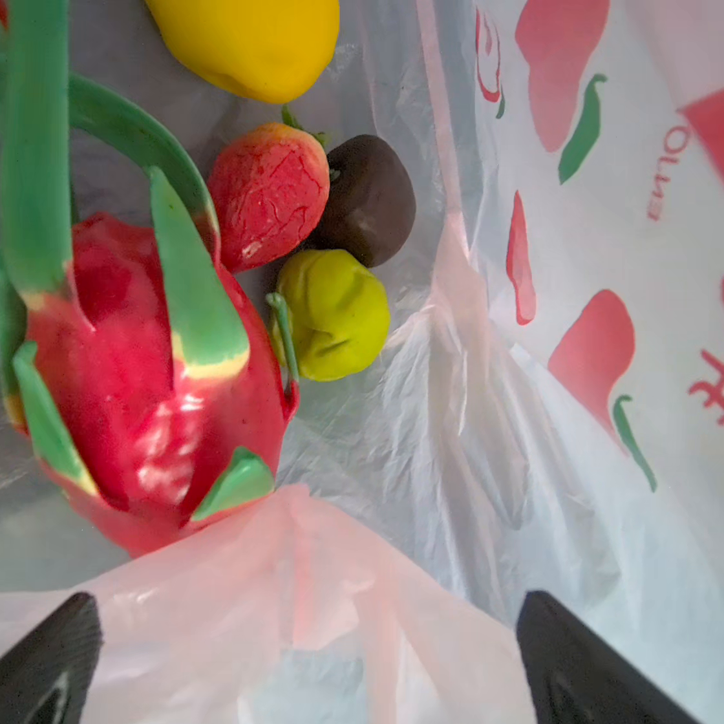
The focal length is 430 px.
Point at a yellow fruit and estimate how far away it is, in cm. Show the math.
Location: (260, 46)
Edge pixels: (170, 52), (333, 52)
Apparent span = 333 - 170 = 163 px
Physical span ≈ 6.5 cm
Depth = focal length * physical span / apparent span = 430 * 6.5 / 163 = 17.1 cm
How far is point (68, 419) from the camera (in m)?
0.120
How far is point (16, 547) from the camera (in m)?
0.189
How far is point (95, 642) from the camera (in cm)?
9.6
